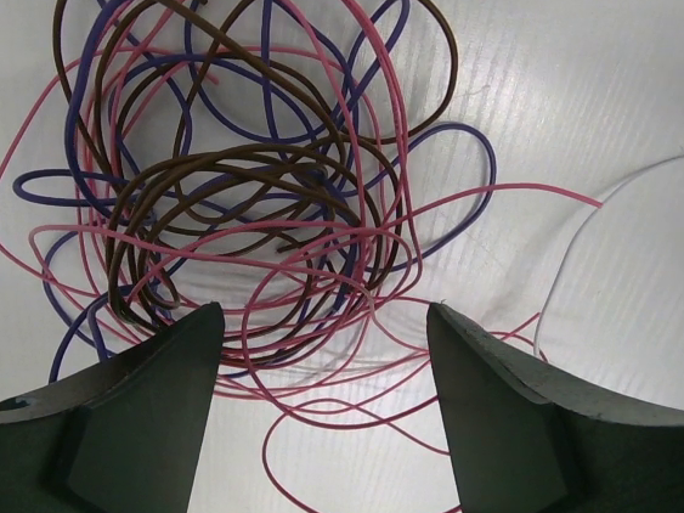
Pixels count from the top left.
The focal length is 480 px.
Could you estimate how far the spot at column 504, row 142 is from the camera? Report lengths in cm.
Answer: 15.5 cm.
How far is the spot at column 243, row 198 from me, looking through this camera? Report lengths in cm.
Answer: 15.7 cm.
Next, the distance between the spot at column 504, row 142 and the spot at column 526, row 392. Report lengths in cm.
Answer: 9.9 cm.
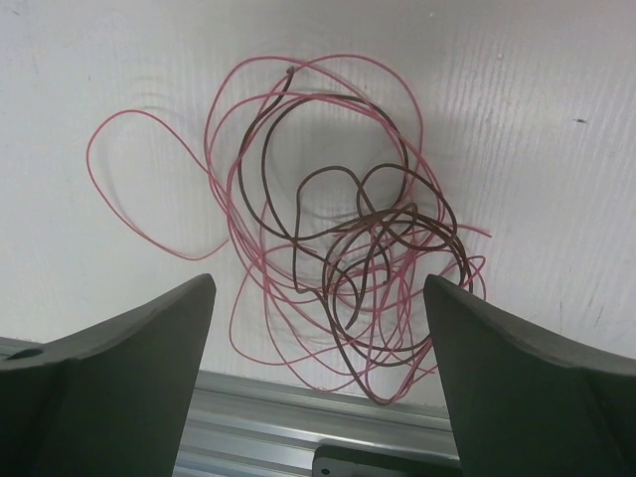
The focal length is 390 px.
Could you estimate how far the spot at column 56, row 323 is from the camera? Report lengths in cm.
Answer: 28.9 cm.
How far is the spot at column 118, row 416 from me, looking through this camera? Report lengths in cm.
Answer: 8.1 cm.
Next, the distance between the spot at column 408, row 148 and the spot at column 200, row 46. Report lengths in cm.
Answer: 11.9 cm.
